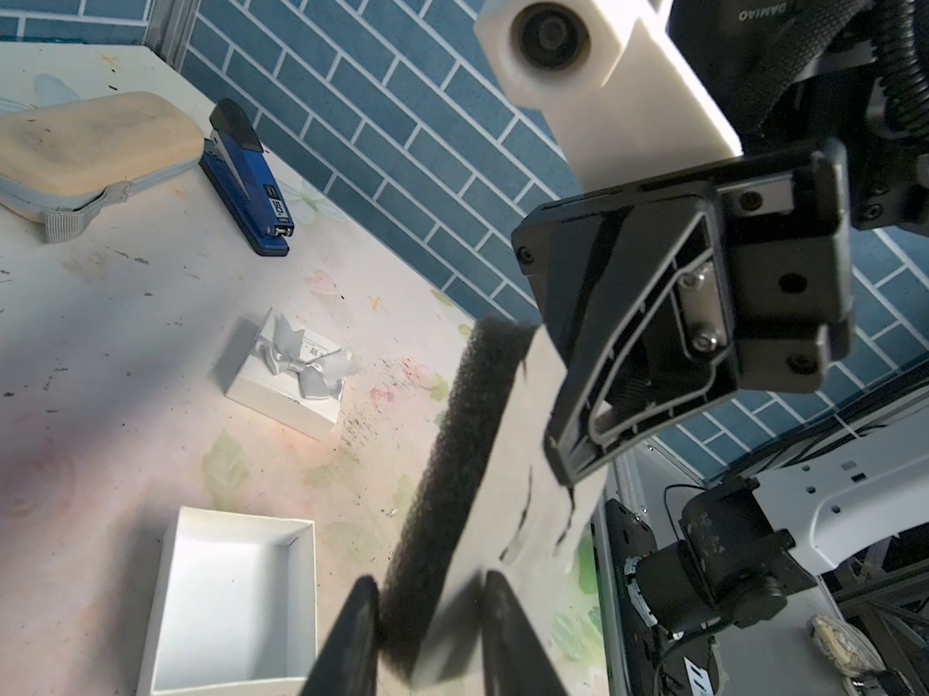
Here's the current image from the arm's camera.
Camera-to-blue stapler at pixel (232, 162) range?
0.433m
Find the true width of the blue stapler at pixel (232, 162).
0.055m
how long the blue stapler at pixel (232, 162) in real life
0.150m
